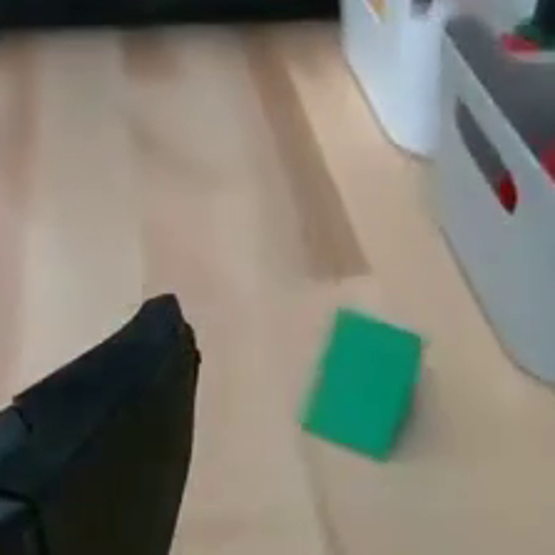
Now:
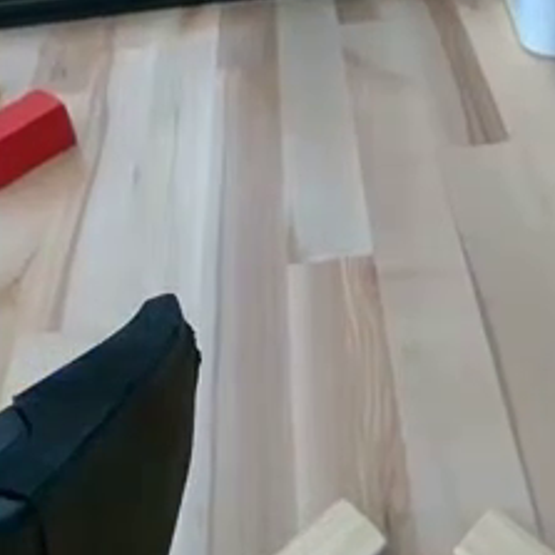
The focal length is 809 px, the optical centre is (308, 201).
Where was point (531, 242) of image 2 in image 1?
[419, 463]
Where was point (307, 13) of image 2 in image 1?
[81, 63]
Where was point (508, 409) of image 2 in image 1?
out of view
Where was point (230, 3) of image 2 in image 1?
out of view
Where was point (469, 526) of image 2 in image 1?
out of view
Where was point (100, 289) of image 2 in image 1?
out of view
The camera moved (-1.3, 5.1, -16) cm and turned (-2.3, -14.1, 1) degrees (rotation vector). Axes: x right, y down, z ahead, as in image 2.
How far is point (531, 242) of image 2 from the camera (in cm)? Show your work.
Same point in image 1: (419, 463)
Lens distortion: small
With the camera's turn undone = (419, 463) rotated by (2.3, 14.1, -1) degrees = (635, 440)
Parallax in y = 440 - 242 = 198 px
Pixels from centre = 440 - 201 = 239 px
Depth = (focal length * move down - pixels from centre * move ahead) / parallax = (809 * 5.1 - 239 * (-16)) / 198 = (4125.9 - (-3824)) / 198 = 7949.9 / 198 = 40.2 cm
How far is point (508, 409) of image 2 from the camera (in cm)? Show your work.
Same point in image 1: out of view, so can't triangulate
Depth ≈ 33.1 cm
